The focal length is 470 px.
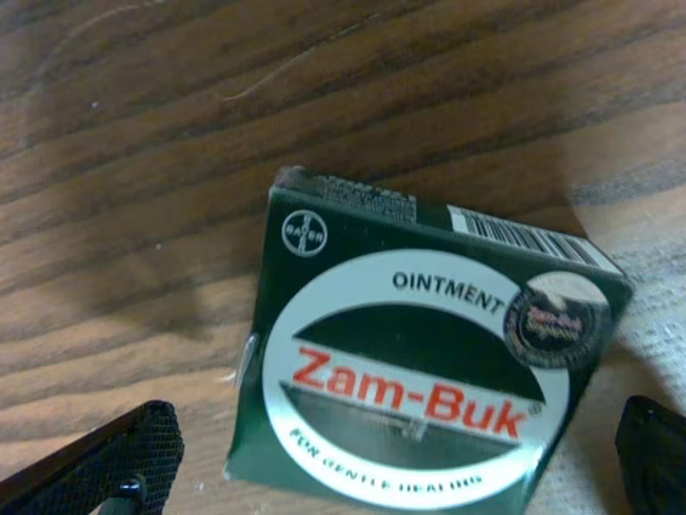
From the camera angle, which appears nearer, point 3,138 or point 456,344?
point 456,344

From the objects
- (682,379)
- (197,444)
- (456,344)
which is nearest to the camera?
(456,344)

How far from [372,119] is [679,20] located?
0.195 feet

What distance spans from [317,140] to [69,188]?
6.0 centimetres

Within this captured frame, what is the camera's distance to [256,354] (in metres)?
0.087

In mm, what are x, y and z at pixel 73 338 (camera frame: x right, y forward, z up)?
(-70, 127, -21)

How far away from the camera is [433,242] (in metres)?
0.075

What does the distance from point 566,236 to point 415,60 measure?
0.155 feet

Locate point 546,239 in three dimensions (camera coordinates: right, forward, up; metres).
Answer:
(0.039, 0.086, 0.003)

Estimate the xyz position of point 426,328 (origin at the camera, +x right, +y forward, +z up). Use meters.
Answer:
(0.015, 0.079, -0.012)

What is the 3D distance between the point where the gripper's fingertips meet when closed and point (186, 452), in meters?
0.069

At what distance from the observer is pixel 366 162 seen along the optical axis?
0.097 m

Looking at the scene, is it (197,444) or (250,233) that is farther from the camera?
(197,444)

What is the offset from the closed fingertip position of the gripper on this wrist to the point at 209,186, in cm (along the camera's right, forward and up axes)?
(-3.8, 1.1, 4.9)

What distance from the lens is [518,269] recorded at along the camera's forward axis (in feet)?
0.243

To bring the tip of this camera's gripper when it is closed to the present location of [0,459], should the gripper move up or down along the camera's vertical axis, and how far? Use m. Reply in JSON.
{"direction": "down", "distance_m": 0.027}

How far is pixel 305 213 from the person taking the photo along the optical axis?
77 millimetres

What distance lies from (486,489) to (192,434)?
0.269 feet

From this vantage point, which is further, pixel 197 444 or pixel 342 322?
pixel 197 444

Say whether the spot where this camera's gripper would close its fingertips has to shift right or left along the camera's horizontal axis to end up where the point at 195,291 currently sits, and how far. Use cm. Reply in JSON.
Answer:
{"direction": "left", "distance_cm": 4.4}

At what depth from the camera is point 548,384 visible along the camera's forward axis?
0.259ft

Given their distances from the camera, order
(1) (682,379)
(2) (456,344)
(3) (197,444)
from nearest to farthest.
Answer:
(2) (456,344)
(1) (682,379)
(3) (197,444)

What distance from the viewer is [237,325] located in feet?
0.384

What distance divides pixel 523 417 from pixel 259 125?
78 mm

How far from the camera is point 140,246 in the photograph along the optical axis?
114 millimetres

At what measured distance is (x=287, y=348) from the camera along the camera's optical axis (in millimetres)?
85

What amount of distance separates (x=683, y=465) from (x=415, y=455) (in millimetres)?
45
